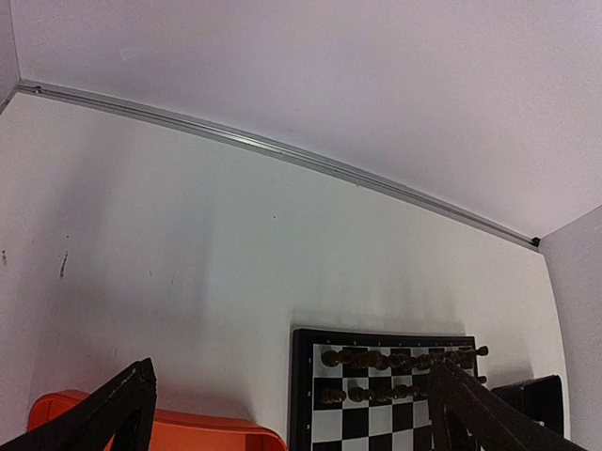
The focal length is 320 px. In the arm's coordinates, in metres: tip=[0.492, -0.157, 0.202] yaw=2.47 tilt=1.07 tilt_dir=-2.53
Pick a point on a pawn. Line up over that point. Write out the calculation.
Pawn: at (331, 395)
Where the gripper would land: (188, 387)
Error right in the picture ~ 0.118 m
Error up in the picture ~ -0.002 m
Picture right, in the arm's axes = (cos(yaw), sin(yaw)) = (cos(2.47), sin(2.47)) = (-0.783, 0.622)
Picture up, in the arm's axes = (-sin(yaw), cos(yaw)) = (-0.622, -0.783)
Move = error right * picture right + error up * picture up = 0.118 * (-0.783, 0.622) + (-0.002) * (-0.622, -0.783) = (-0.091, 0.075) m
Target = tip + move = (0.492, -0.157) + (-0.091, 0.075) = (0.401, -0.082) m
Distance to move = sqrt((-0.091)**2 + 0.075**2) = 0.118 m
Lined up to begin with (within 0.02 m)? 0.118 >= 0.02, so no
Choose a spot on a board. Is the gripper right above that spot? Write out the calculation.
Board: at (396, 425)
Where the gripper would land: (188, 387)
Error right in the picture ~ 0.210 m
Error up in the picture ~ -0.041 m
Picture right, in the arm's axes = (cos(yaw), sin(yaw)) = (cos(2.47), sin(2.47)) = (-0.783, 0.622)
Picture up, in the arm's axes = (-sin(yaw), cos(yaw)) = (-0.622, -0.783)
Move = error right * picture right + error up * picture up = 0.210 * (-0.783, 0.622) + (-0.041) * (-0.622, -0.783) = (-0.139, 0.163) m
Target = tip + move = (0.492, -0.157) + (-0.139, 0.163) = (0.353, 0.006) m
Distance to move = sqrt((-0.139)**2 + 0.163**2) = 0.214 m
Lined up (within 0.02 m)? 0.214 >= 0.02, so no
